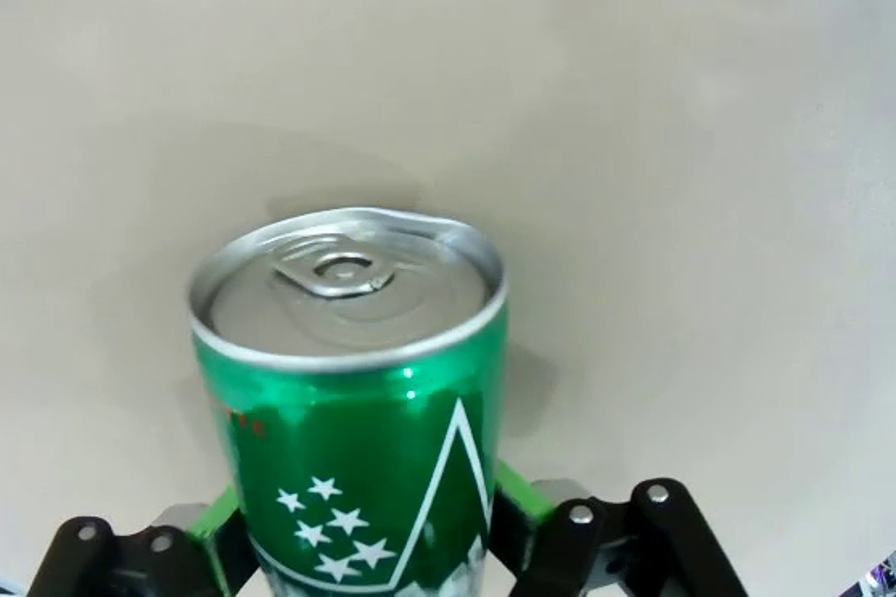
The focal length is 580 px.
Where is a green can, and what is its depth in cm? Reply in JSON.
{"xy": [351, 325], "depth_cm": 9.8}
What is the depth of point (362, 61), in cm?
10.1
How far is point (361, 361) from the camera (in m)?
0.090
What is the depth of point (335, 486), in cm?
9.8
